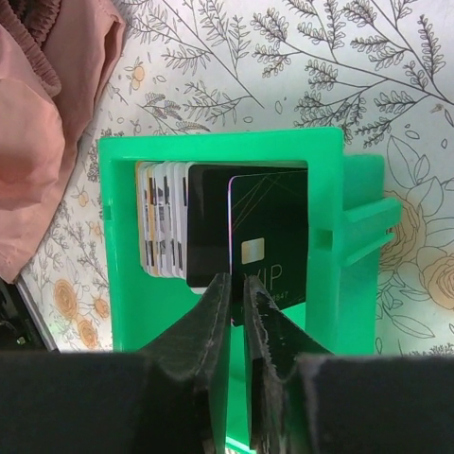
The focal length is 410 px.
the card @ x=268, y=203 depth value: 14.7 centimeters
lateral move to align with the card @ x=268, y=203: Right: 1.1 centimeters
